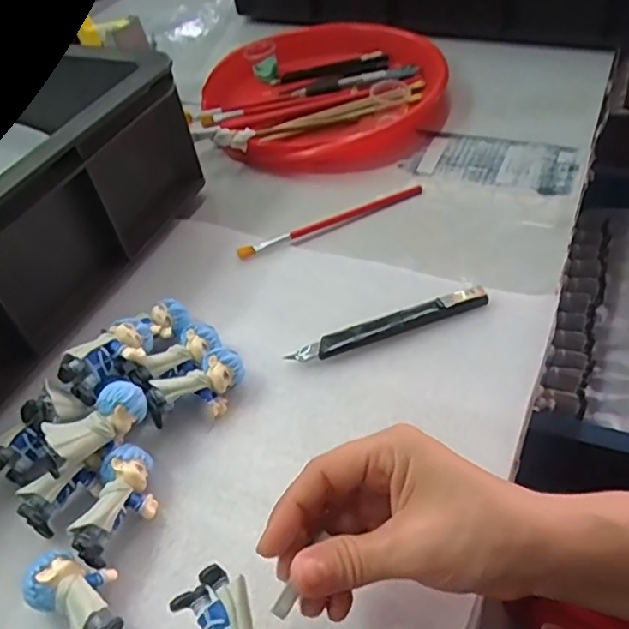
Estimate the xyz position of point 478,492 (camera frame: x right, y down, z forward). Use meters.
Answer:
(0.066, 0.072, 0.248)

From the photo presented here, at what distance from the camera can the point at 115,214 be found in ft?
1.500

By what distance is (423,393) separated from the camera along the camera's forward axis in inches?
14.81

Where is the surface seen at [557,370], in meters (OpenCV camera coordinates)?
(0.242, 0.056, 0.609)

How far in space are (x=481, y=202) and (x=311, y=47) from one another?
1.249 feet

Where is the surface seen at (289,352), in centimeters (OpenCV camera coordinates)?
(-1.7, 2.5, 40.6)

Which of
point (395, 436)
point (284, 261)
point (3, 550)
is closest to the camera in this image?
point (395, 436)

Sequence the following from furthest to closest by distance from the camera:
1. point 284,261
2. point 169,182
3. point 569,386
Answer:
point 569,386, point 169,182, point 284,261

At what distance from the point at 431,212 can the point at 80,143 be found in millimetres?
278

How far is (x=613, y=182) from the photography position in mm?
780

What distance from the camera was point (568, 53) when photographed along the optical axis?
725mm

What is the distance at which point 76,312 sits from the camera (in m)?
0.473

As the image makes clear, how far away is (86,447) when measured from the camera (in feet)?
1.084

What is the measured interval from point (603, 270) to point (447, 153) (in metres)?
0.278

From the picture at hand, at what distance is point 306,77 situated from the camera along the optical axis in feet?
2.252

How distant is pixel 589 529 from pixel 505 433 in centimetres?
10.9

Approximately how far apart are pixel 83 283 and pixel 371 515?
0.305 metres

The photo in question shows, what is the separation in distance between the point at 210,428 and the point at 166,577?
91 millimetres

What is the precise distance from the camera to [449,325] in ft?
1.340

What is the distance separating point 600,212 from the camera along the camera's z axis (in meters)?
0.779

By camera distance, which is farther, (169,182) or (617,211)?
(617,211)

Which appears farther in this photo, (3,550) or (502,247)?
(502,247)

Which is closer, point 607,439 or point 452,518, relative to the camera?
point 452,518
